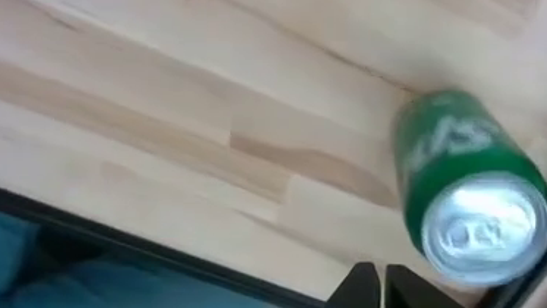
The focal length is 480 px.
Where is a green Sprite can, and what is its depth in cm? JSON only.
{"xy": [472, 184], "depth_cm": 19.2}
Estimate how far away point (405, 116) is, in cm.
29.3
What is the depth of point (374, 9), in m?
0.274
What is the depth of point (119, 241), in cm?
35.5
